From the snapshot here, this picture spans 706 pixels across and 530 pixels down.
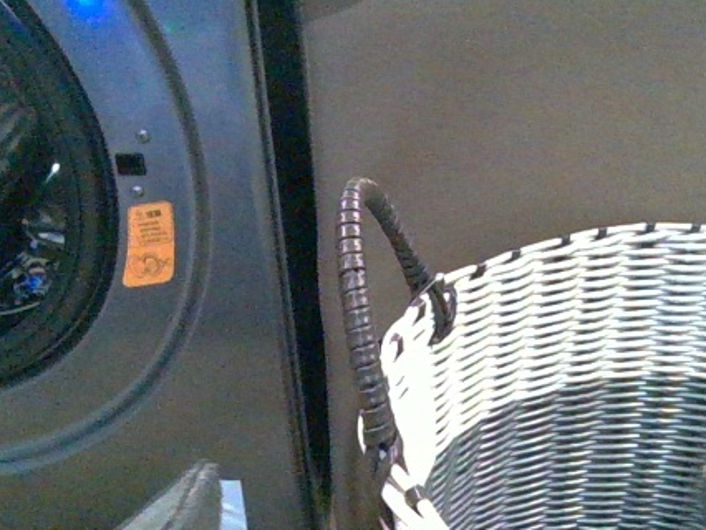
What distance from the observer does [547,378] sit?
0.435 m

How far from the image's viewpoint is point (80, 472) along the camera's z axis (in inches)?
21.19

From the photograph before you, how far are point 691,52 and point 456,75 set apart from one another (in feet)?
0.466

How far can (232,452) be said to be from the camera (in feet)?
1.712

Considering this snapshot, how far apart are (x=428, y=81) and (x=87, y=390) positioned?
1.102ft

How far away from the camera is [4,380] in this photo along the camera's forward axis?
0.515 meters

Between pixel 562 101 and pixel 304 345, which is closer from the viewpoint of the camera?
pixel 562 101

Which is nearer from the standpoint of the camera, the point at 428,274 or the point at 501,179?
the point at 428,274

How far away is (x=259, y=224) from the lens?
1.445 ft

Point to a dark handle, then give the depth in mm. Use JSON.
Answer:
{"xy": [367, 310], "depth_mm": 219}

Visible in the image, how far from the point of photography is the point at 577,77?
40.6 cm

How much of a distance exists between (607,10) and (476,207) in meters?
0.140

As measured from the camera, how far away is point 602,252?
0.416 meters

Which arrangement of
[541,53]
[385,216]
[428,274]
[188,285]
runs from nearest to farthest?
[385,216] → [428,274] → [541,53] → [188,285]

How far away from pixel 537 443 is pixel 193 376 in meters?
0.257

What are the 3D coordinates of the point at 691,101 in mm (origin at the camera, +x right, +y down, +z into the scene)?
(211, -102, 408)

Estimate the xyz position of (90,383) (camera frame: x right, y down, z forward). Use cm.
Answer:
(-19.8, 9.0, 50.3)

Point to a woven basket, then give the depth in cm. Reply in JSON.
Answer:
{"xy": [657, 469], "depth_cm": 47.6}

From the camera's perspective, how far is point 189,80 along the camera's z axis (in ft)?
1.325
